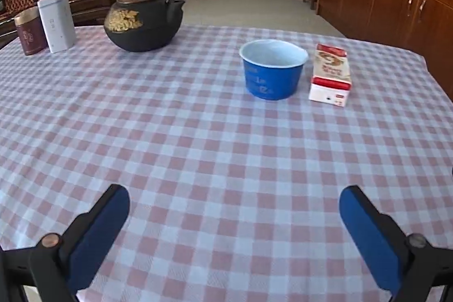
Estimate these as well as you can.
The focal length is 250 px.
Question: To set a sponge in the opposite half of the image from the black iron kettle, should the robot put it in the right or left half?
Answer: Right.

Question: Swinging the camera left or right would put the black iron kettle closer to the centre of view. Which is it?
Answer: Left.

